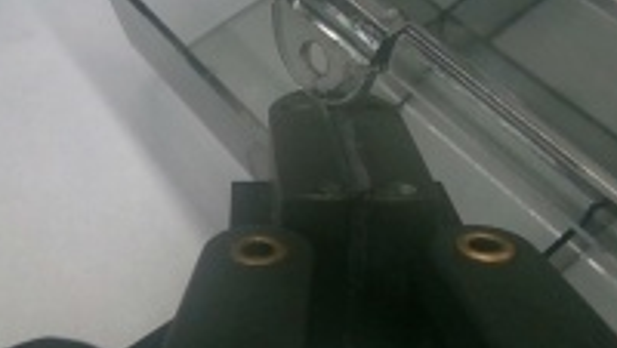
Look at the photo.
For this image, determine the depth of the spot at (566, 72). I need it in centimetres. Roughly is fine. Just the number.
19

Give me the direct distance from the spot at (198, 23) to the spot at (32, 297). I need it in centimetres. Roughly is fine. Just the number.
9

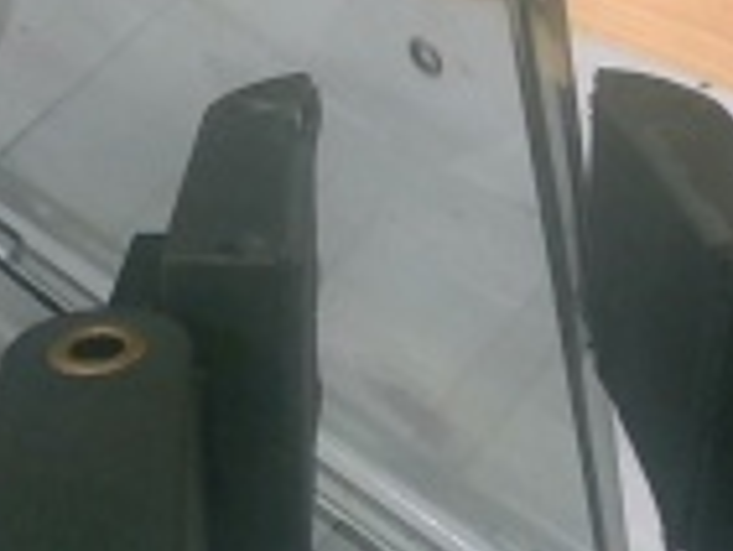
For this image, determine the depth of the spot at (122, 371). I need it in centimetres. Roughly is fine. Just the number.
7

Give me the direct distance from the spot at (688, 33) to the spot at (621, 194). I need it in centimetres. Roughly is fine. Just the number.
29

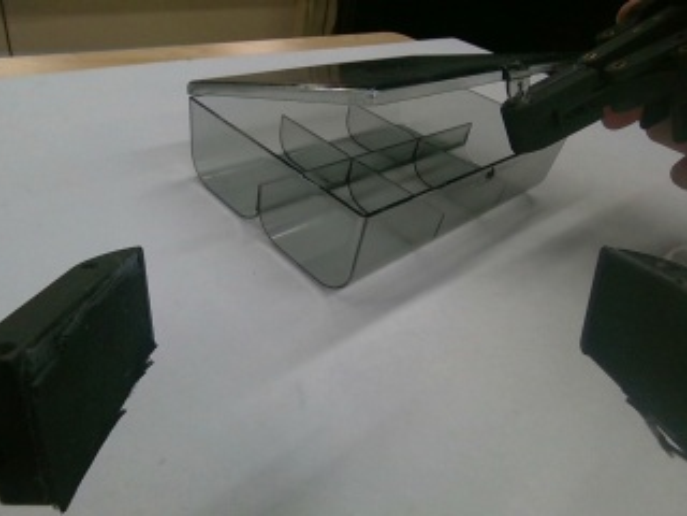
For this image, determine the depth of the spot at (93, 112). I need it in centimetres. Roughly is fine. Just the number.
29

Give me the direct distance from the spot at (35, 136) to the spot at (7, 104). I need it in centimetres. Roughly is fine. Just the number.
5

